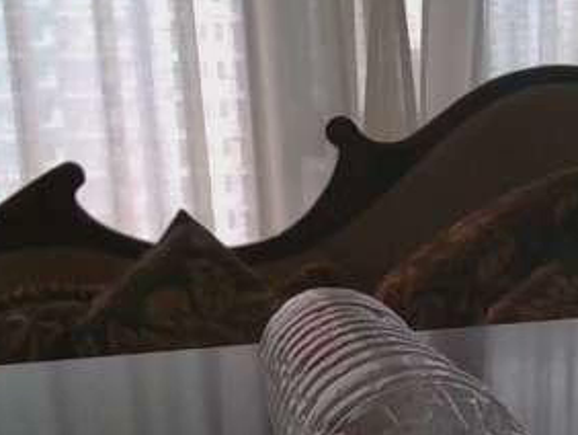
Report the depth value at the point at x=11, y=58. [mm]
2215 mm.

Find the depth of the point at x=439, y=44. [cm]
236.7 cm.

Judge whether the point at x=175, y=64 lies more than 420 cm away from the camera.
No.

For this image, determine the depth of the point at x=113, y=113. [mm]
2257 mm.

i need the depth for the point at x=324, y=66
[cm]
232.1 cm.

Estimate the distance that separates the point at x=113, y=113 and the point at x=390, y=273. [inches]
40.5 in.

